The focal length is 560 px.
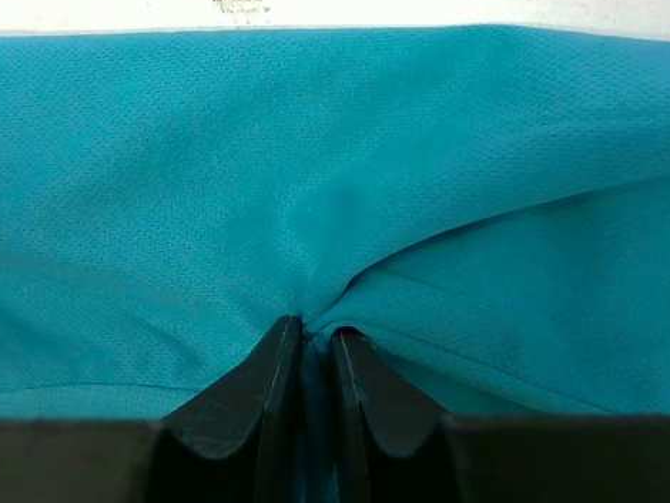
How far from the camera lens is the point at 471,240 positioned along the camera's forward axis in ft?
0.443

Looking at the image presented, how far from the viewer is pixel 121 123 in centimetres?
15.1

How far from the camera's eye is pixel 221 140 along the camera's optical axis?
0.491 ft

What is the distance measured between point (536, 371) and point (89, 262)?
0.121 m

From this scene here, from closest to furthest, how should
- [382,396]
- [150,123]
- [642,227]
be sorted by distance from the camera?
[382,396]
[642,227]
[150,123]

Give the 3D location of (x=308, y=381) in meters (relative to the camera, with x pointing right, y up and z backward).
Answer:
(-0.006, -0.031, -0.134)

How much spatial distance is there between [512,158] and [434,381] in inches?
2.15

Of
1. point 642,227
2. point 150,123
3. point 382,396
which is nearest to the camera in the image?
point 382,396

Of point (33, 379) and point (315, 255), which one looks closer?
point (315, 255)

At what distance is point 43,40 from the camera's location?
0.160m

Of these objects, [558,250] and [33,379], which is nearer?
[558,250]

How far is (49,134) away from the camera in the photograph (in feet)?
0.512

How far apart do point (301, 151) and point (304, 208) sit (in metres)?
0.015

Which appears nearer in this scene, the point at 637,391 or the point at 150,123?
the point at 637,391

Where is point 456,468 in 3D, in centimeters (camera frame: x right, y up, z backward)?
(0.7, -1.2, -3.1)

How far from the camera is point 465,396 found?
13.4 cm

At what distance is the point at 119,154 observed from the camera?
0.498ft

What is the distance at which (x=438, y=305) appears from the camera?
13.2 centimetres

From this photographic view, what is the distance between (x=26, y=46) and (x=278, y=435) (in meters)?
0.139

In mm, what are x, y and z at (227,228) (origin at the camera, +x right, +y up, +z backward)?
(-29, 6, -150)

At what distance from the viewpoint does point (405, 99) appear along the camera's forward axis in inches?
5.54

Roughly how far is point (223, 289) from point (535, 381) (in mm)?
81
